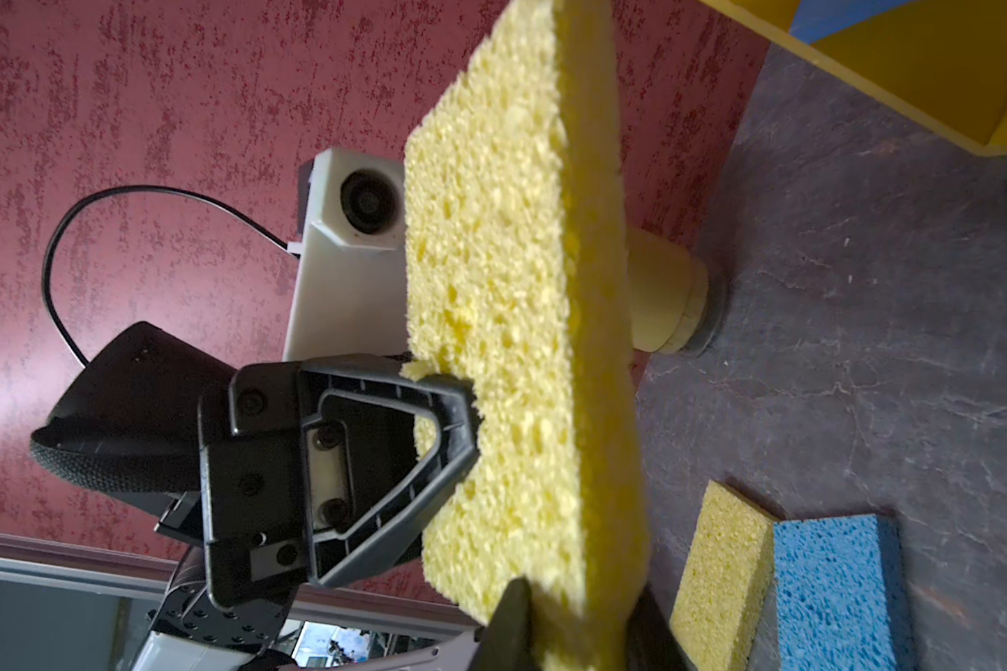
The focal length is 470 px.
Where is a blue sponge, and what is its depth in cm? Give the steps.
Position in the image: (845, 632)
Edges: (779, 646), (911, 639)
Span in pixels = √((911 - 779)² + (646 - 639)²) = 132 px
Actual span ≈ 7.4 cm
Distance = focal length × actual span / span in pixels = 470 × 7.4 / 132 = 26.3 cm
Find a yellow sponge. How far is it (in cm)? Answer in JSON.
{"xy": [515, 191], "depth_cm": 9.0}
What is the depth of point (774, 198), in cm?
43.9
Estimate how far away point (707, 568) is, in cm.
36.7
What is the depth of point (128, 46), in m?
0.478
